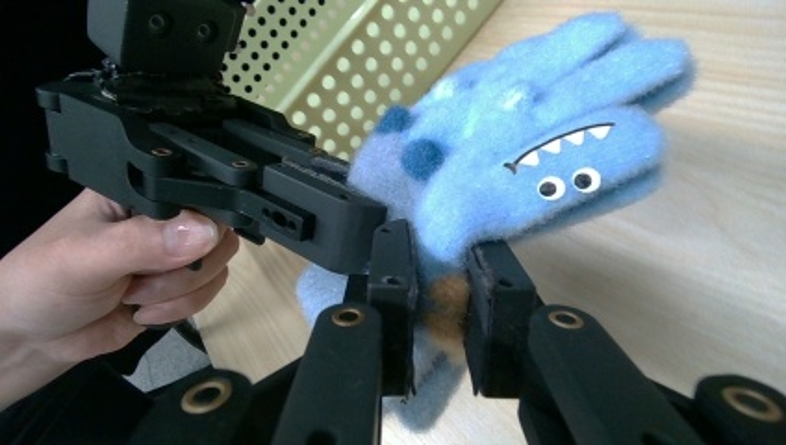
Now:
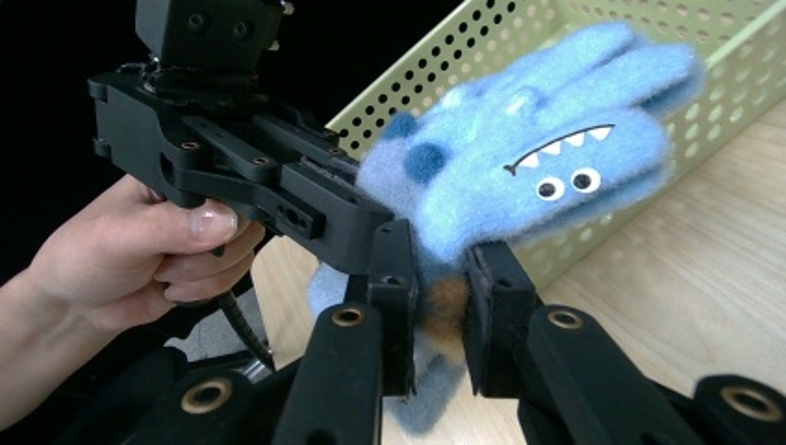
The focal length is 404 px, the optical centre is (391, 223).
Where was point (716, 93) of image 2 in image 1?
out of view
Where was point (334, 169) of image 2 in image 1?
moved
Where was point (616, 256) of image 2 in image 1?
hidden
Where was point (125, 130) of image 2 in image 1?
moved
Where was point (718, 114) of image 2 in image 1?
out of view
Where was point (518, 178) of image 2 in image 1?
moved
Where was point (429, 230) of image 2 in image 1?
moved
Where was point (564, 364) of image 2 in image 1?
on the gripper
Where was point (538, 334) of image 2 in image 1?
on the gripper
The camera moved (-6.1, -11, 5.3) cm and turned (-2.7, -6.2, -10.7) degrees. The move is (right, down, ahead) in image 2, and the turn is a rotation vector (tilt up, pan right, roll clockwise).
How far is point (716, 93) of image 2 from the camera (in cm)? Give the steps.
Match in image 1: out of view, so can't triangulate
Depth by eye ~ 20.5 cm
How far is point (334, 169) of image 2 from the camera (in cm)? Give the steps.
Match in image 1: it moved, so can't triangulate
Depth by eye ~ 14.9 cm
